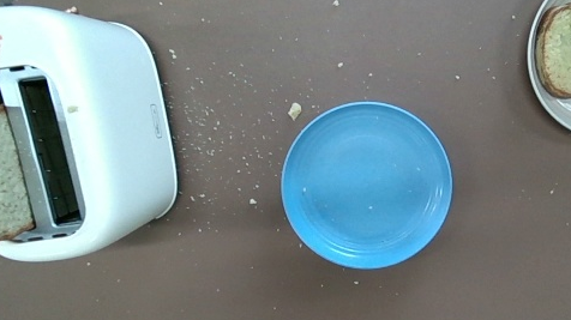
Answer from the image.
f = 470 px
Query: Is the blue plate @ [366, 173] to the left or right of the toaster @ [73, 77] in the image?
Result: right
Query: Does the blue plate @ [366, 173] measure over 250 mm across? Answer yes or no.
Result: no
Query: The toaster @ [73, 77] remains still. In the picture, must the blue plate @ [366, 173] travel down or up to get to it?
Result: up
